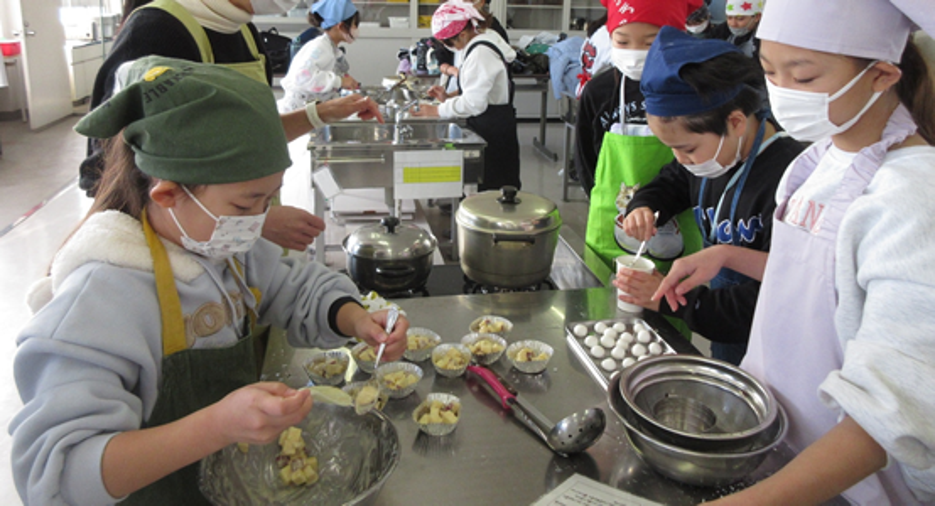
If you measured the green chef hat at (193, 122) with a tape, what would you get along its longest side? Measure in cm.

That's around 24.4 centimetres.

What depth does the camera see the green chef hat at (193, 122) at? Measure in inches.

It's about 42.6 inches away.

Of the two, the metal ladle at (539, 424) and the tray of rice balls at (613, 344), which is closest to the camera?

The metal ladle, by the look of it.

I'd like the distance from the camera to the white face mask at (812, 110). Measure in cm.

Roughly 114.6 centimetres.

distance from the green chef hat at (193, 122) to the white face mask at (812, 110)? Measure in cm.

83.7 centimetres

